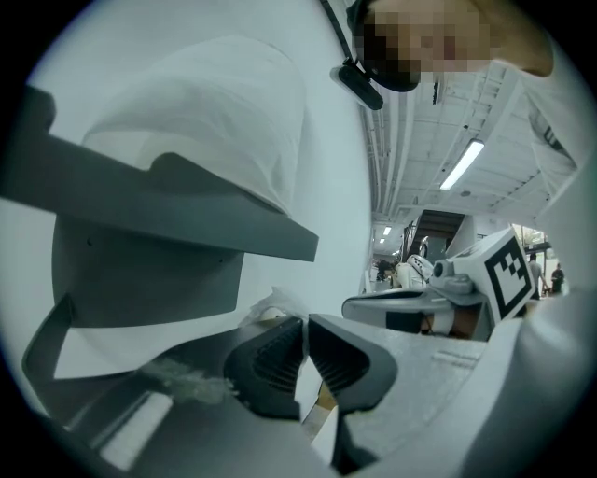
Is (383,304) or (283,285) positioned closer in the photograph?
(383,304)

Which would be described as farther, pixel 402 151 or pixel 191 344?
pixel 402 151

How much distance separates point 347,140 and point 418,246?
4283 millimetres

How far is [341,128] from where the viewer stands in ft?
1.604

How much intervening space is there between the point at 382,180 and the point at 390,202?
0.904 m

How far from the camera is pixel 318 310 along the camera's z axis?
432 millimetres

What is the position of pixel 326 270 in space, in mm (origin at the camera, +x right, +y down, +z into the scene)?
(87, 101, 462)

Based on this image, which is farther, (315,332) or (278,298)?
(278,298)

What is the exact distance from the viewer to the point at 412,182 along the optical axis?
7.558 ft

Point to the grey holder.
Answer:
(187, 224)

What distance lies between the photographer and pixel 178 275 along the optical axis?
9.6cm

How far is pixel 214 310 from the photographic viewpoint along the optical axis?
5.03 inches

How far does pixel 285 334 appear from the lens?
0.076 m

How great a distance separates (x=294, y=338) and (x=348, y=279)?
90.4cm

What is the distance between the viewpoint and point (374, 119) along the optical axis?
1.183m

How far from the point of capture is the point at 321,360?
0.081m

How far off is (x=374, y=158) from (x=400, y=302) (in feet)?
7.246

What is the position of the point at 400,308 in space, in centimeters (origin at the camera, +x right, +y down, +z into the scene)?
(9.0, 6.2, 10.4)
